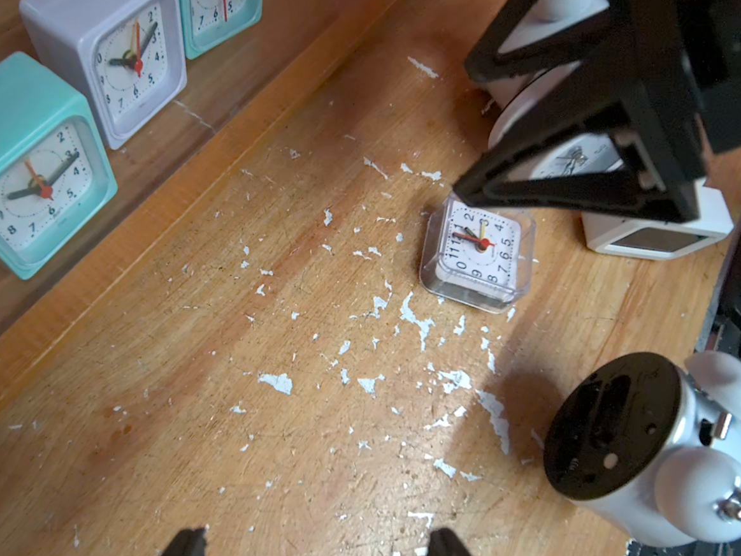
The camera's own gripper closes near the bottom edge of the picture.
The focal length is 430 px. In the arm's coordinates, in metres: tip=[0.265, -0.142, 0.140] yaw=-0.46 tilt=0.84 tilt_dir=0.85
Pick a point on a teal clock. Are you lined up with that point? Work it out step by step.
Teal clock: pixel (4, 156)
Going straight down, the gripper lands at: (238, 502)
Offset right in the picture ≈ -0.097 m
Offset up in the picture ≈ 0.109 m
Picture right, in the arm's axes = (cos(yaw), sin(yaw)) = (cos(-0.46), sin(-0.46)) = (0.896, -0.444)
Picture up, in the arm's axes = (-sin(yaw), cos(yaw)) = (0.444, 0.896)
Move = offset right × picture right + offset up × picture up = -0.097 × (0.896, -0.444) + 0.109 × (0.444, 0.896) = (-0.039, 0.141) m
Goal = tip + move = (0.265, -0.142) + (-0.039, 0.141) = (0.226, -0.001) m
Length of the move = √((-0.039)² + 0.141²) = 0.146 m
Lined up (within 0.02 m)? 0.146 ≥ 0.02, so no
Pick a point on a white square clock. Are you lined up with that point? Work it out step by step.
White square clock: pixel (102, 18)
Going straight down, the gripper lands at: (238, 502)
Offset right in the picture ≈ -0.075 m
Offset up in the picture ≈ 0.176 m
Picture right, in the arm's axes = (cos(yaw), sin(yaw)) = (cos(-0.46), sin(-0.46)) = (0.896, -0.444)
Picture up, in the arm's axes = (-sin(yaw), cos(yaw)) = (0.444, 0.896)
Move = offset right × picture right + offset up × picture up = -0.075 × (0.896, -0.444) + 0.176 × (0.444, 0.896) = (0.011, 0.191) m
Goal = tip + move = (0.265, -0.142) + (0.011, 0.191) = (0.276, 0.049) m
Length of the move = √(0.011² + 0.191²) = 0.191 m
Lined up (within 0.02 m)? 0.191 ≥ 0.02, so no
